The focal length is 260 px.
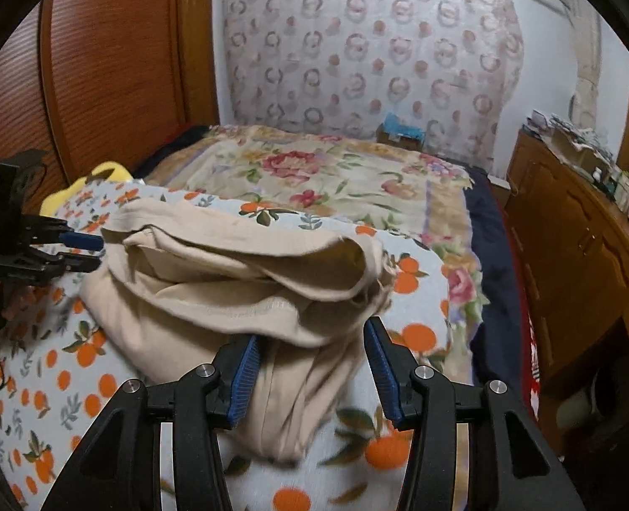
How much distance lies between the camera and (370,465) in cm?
11.2

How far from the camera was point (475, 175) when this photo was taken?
40.95 inches

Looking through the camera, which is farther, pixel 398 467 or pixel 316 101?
pixel 316 101

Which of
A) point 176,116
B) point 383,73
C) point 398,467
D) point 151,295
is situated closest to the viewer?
point 398,467

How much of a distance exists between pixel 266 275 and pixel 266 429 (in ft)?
0.26

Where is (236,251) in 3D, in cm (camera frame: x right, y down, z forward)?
(-4.3, -0.2, 13.8)

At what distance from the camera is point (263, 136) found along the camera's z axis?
123.6cm

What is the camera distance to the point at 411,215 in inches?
30.33

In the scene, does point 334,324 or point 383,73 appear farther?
point 383,73

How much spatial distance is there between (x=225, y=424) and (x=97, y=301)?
0.18 metres

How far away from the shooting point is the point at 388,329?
180mm

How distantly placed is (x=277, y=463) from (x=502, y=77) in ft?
6.80

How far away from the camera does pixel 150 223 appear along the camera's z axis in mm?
172

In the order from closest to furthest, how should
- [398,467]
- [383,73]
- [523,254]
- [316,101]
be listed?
[398,467], [523,254], [383,73], [316,101]

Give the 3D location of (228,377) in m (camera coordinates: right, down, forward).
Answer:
(-0.029, 0.041, 0.076)

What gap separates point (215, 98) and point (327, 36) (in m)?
1.08

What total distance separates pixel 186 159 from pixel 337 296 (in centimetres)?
111.5

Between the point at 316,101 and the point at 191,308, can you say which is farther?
the point at 316,101

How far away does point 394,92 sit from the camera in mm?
1499

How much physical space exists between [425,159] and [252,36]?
1640 mm

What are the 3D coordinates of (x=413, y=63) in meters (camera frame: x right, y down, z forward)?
(0.674, -1.296, 1.313)

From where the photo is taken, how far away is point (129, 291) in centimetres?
16.0

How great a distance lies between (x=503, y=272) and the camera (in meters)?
0.58
